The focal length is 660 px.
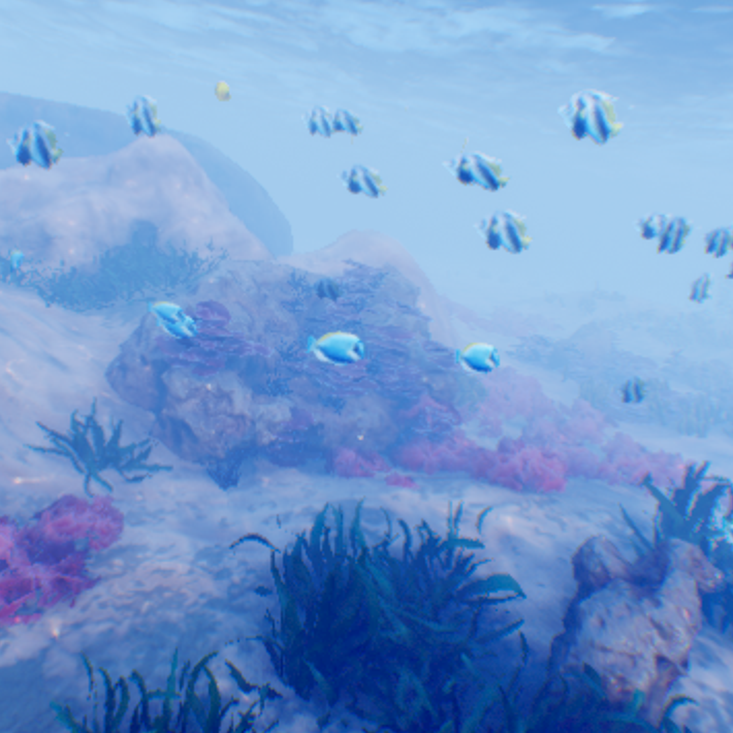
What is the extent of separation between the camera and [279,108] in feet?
222

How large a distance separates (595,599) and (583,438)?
41.0 ft

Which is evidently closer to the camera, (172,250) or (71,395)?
(71,395)

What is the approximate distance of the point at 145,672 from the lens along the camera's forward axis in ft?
20.9

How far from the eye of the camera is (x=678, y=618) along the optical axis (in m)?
6.97

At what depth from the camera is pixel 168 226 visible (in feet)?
61.1

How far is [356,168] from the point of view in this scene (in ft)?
31.0

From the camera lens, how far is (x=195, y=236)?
725 inches

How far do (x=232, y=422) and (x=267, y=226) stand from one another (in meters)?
19.2

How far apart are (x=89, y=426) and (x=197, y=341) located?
7.73 feet

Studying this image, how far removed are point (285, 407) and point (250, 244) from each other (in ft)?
26.4

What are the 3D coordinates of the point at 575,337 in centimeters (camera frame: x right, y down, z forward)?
(809, -129, 2825)

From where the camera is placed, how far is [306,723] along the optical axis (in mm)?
6198

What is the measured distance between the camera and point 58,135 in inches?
912

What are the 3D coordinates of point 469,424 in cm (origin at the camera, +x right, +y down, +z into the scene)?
(253, 144, 1810)

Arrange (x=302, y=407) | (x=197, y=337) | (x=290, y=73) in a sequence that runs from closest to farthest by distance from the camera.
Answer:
(x=197, y=337) → (x=302, y=407) → (x=290, y=73)

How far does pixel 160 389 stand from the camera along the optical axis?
1246 cm

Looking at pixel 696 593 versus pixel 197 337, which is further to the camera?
pixel 197 337

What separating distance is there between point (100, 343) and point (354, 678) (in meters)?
10.0

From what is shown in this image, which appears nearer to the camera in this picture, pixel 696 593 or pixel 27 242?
pixel 696 593

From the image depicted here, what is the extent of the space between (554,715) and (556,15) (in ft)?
81.0

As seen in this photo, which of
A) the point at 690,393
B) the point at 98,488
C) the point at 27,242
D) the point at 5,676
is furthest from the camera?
the point at 690,393

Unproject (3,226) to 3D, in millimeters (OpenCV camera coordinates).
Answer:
(-9861, -3805, 16351)
